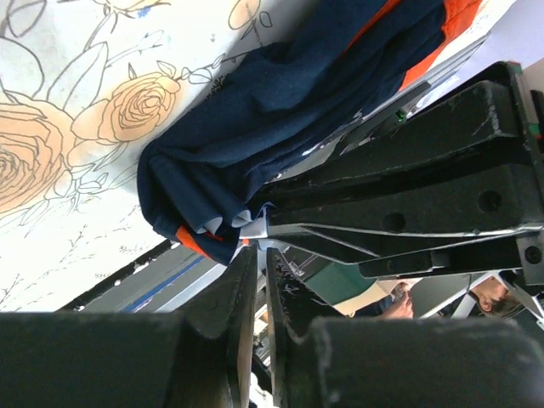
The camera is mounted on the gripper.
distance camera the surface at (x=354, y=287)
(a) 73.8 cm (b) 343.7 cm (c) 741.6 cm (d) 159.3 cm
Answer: (a)
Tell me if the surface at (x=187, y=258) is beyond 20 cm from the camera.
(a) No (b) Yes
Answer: (b)
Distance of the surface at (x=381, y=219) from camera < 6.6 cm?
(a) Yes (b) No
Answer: (b)
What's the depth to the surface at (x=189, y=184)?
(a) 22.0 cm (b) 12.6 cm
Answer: (b)
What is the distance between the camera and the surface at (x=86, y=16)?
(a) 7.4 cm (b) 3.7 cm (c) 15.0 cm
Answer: (a)
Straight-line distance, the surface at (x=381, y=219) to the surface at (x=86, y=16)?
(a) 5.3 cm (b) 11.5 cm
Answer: (b)
